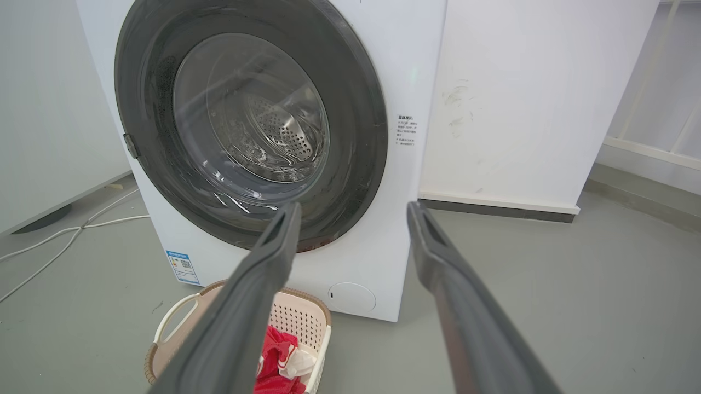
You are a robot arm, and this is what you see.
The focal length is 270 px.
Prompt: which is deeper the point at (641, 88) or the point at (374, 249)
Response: The point at (641, 88)

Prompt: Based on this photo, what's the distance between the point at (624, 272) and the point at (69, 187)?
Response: Approx. 2.057m

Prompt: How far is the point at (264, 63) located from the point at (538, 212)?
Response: Approx. 1.137m

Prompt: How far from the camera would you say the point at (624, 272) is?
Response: Approx. 0.826m

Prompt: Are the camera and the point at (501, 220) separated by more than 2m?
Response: No

